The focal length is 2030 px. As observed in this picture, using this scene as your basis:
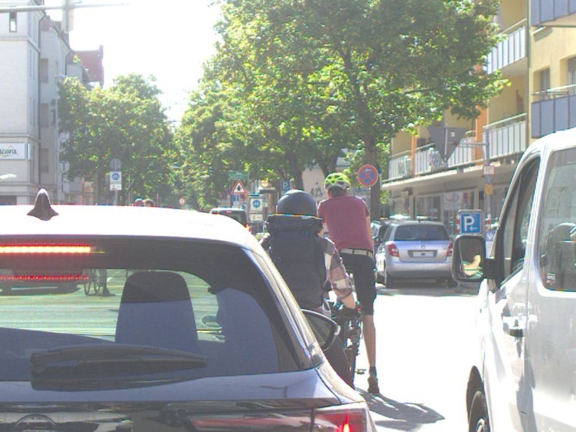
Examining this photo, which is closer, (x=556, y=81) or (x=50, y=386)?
(x=50, y=386)

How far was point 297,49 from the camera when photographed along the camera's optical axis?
180ft

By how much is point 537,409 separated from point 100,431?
4.98 m

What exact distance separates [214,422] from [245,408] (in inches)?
3.8

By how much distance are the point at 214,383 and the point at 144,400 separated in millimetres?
181

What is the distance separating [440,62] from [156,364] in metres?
50.0

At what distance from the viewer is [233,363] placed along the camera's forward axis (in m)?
4.72

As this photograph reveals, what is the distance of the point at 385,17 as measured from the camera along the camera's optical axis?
52.8 m

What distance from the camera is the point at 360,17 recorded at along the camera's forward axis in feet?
177

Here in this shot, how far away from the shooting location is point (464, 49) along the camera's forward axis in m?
56.1

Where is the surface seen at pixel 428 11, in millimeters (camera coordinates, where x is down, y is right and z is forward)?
(-5250, 3619, 52805)

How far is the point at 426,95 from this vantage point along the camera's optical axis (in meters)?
59.4

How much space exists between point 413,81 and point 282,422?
162ft

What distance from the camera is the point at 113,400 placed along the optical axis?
4584 mm

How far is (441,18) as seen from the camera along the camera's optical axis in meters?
53.3

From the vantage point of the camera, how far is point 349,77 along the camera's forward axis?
61.3 metres

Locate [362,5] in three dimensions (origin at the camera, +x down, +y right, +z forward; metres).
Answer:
(-5.46, 1.96, 53.39)

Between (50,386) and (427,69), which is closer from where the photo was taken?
(50,386)

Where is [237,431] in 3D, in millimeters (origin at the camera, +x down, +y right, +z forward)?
(479, -111, 4548)

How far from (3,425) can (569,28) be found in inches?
2096

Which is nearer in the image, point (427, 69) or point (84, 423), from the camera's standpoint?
point (84, 423)
